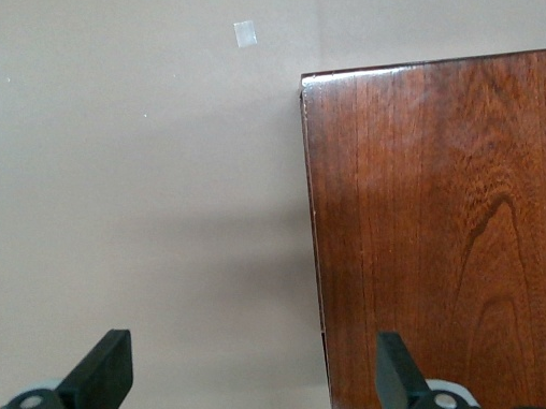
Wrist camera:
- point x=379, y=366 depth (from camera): 0.14 m.
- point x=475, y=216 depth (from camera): 0.34 m.
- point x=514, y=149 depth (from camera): 0.33 m.
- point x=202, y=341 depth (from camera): 0.60 m.
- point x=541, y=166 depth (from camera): 0.33 m.
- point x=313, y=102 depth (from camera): 0.33 m.
